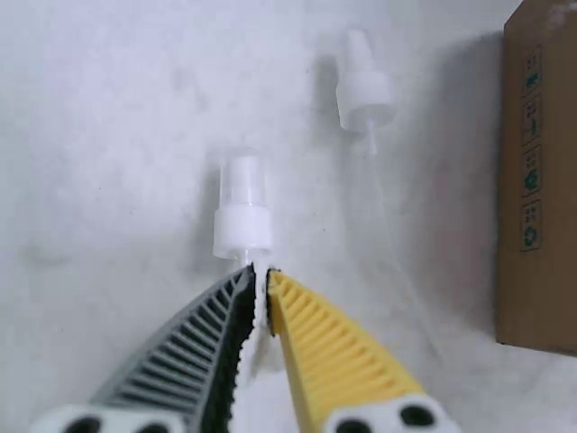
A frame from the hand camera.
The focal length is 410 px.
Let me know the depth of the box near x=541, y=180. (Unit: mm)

Roughly 150 millimetres from the viewpoint.

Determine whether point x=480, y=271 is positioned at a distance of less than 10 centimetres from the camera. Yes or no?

No.

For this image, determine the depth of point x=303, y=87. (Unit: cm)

Depth: 18.8 centimetres.

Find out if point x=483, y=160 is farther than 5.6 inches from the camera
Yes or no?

Yes.

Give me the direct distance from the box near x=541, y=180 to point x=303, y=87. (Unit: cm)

Close to 10.5 centimetres.

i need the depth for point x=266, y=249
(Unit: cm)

Its depth is about 15.6 centimetres.

